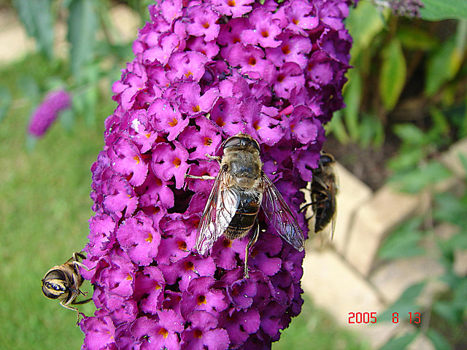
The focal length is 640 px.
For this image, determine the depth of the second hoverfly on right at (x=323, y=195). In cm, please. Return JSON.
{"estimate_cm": 9.7}
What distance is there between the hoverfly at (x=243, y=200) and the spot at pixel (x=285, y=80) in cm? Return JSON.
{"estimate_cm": 1.8}
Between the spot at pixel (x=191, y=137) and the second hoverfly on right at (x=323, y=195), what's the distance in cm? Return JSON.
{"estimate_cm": 2.4}
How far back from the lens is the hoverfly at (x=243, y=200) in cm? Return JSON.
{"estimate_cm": 8.6}
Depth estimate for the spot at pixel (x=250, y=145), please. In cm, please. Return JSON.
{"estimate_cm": 8.6}
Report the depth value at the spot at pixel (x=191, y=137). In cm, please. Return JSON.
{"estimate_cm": 8.5}
